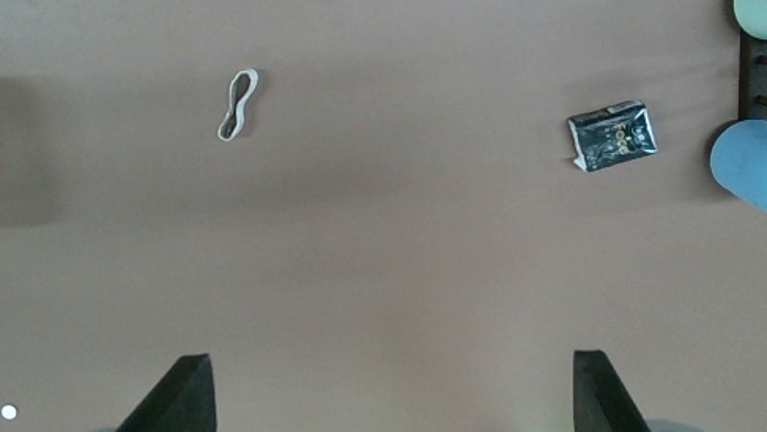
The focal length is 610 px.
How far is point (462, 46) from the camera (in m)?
0.60
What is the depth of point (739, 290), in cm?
66.8
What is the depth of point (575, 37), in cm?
59.4
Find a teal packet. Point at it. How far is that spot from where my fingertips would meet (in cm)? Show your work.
Where the fingertips would meet: pixel (395, 363), depth ~ 16.4 cm
Teal packet: pixel (615, 134), depth ~ 59.8 cm
Forward = object depth - fingertip depth = 59.8 - 16.4 = 43.4 cm
Right of the fingertips ~ 18.7 cm
Down from the fingertips ~ -6.6 cm
Straight-line distance = sqrt(forward**2 + right**2 + down**2) = sqrt(43.4**2 + 18.7**2 + (-6.6)**2) = 47.7 cm
